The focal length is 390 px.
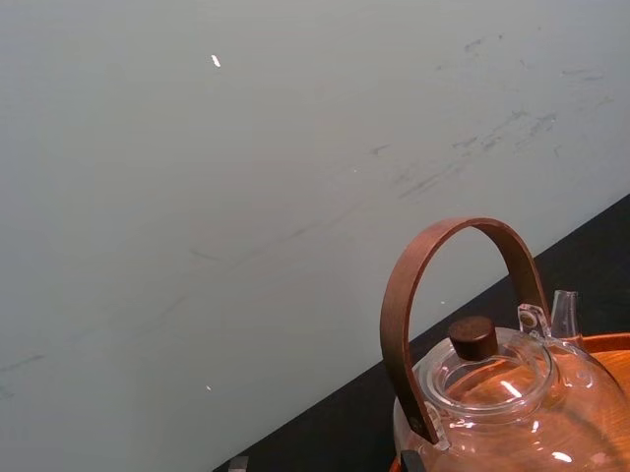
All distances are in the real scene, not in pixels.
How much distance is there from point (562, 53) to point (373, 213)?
31.5cm

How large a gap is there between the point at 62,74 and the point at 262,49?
0.17m

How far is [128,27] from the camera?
1.101 feet

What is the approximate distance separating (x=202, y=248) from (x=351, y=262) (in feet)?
0.51

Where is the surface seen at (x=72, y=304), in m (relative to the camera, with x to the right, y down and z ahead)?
(-0.226, 0.063, 0.356)

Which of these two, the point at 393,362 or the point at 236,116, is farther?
the point at 236,116

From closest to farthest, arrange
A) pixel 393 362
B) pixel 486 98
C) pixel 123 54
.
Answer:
pixel 393 362 → pixel 123 54 → pixel 486 98

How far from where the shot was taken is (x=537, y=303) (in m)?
0.24

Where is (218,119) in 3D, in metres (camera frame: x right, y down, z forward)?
(-0.094, -0.110, 0.365)

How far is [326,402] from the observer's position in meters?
0.43

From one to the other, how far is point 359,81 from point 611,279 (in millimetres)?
319

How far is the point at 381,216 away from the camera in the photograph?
1.400 feet

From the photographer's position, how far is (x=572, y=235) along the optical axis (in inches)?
19.66

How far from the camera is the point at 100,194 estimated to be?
0.35 m

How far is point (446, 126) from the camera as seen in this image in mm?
438

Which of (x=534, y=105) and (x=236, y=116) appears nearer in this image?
(x=236, y=116)

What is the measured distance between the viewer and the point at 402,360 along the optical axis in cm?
19.1

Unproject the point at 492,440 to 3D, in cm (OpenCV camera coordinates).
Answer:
(8.7, 10.2, 19.3)

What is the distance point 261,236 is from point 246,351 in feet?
0.40

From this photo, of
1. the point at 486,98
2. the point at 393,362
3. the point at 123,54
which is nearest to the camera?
the point at 393,362

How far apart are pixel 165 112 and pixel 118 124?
4.2cm

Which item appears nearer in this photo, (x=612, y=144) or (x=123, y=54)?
(x=123, y=54)

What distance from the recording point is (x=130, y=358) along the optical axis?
37.6cm
